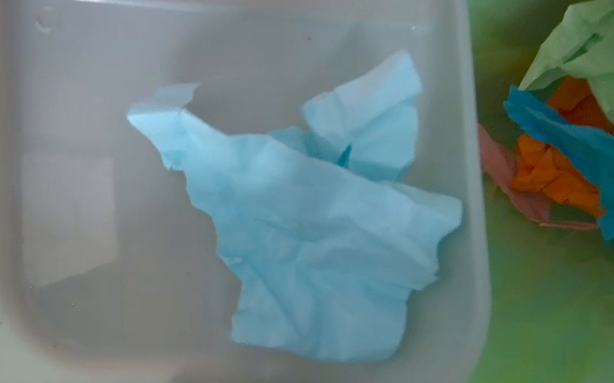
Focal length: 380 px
depth at the light blue paper scrap at 310,242	10.3 centimeters.
depth reading for the grey-blue dustpan at 51,206	8.9 centimeters.
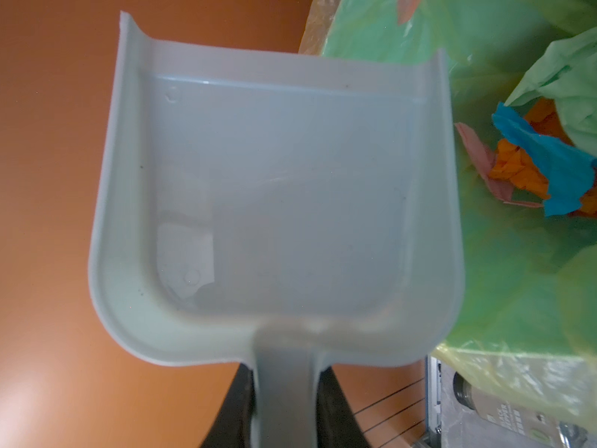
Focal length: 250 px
depth at the surface at 574,401	9.1 centimeters.
depth reading for the surface at 151,422	30.9 centimeters.
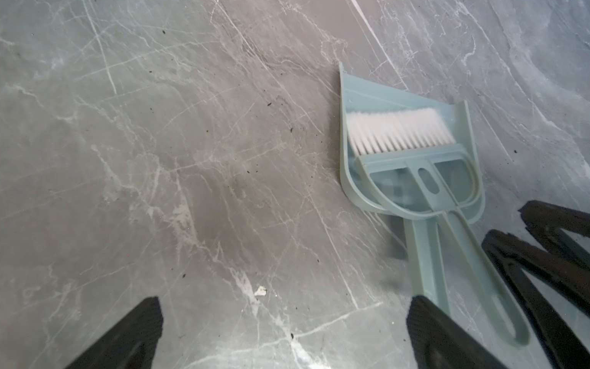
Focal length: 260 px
depth at the tiny white fleck at 259,290	17.5 centimeters.
depth reading for the surface at 470,33	27.5 centimeters.
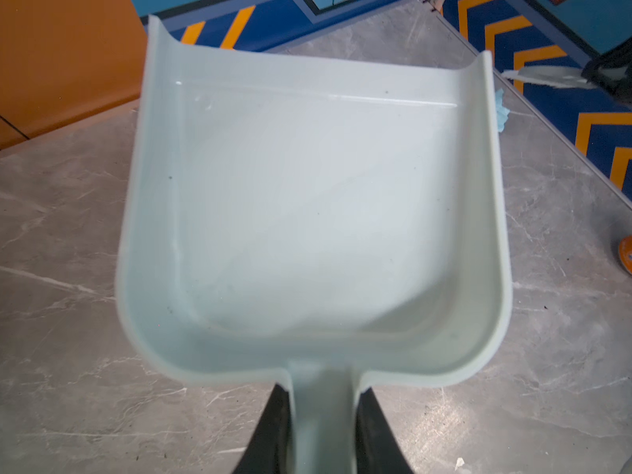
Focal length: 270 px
depth at the pale dustpan at 313,205	11.2 centimeters.
depth reading for the surface at 84,42	33.2 centimeters.
